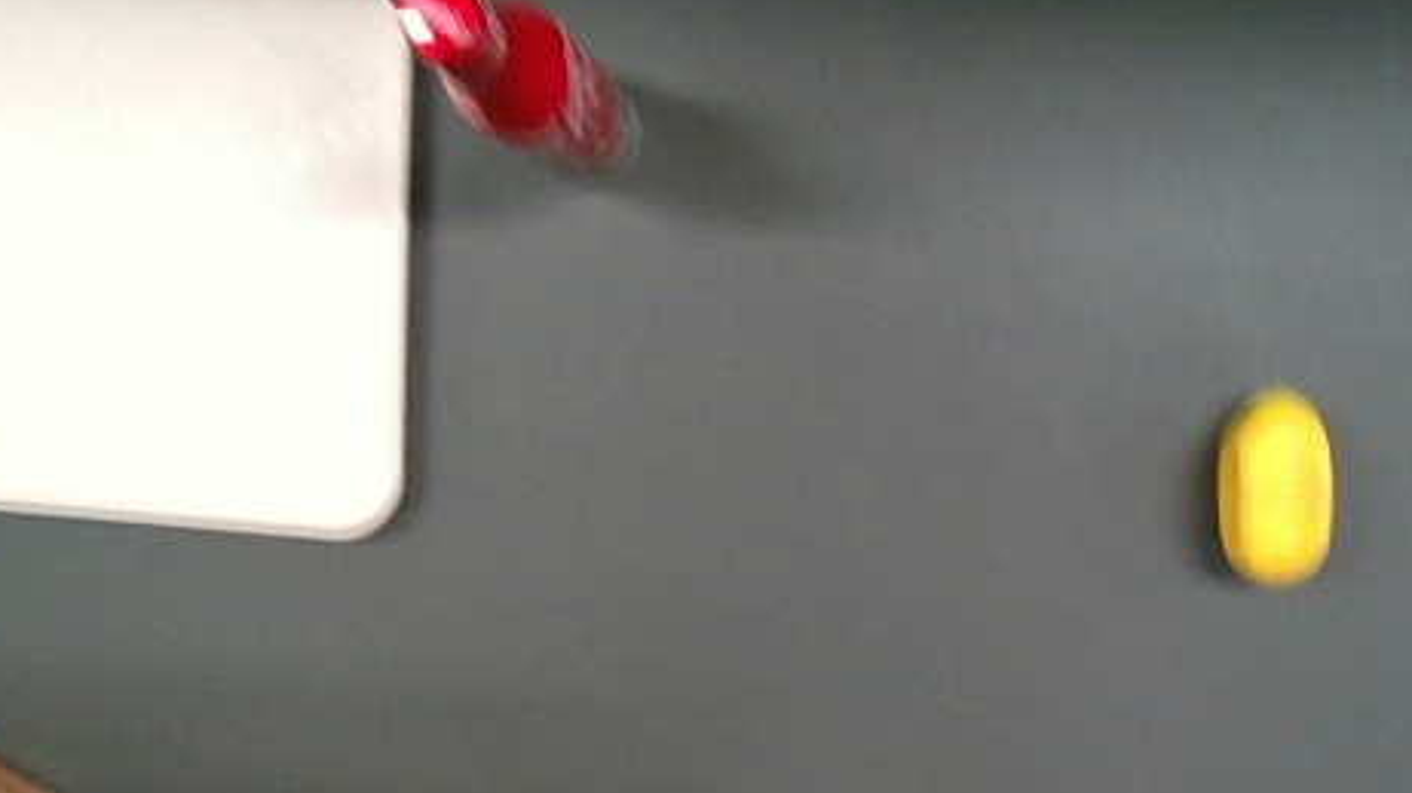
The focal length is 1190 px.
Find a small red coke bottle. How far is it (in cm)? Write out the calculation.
Position in the image: (522, 81)
Endpoints: (467, 117), (560, 24)
Span in pixels = √((560 − 467)² + (117 − 24)²) = 132 px
Real span ≈ 5.1 cm
Depth = focal length × real span ÷ span in pixels = 1190 × 5.1 ÷ 132 = 46.0 cm
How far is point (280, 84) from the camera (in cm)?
55.6
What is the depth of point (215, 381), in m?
0.580
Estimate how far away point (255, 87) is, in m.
0.556
